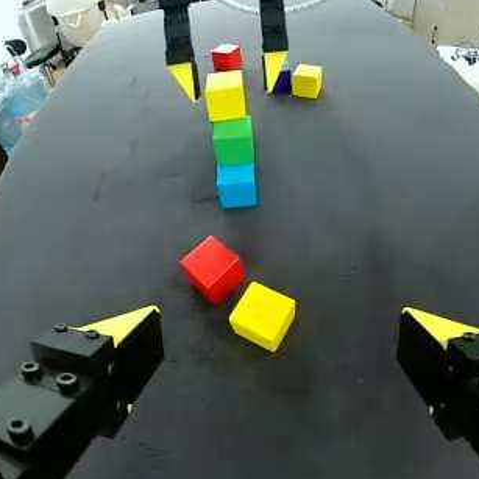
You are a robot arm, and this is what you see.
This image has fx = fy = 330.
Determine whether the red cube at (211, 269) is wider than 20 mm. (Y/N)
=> Y
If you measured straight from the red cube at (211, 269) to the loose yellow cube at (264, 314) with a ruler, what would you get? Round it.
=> roughly 5 cm
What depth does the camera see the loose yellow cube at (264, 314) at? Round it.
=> Roughly 19 cm from the viewpoint.
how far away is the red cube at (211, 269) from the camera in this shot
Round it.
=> That's 21 cm.
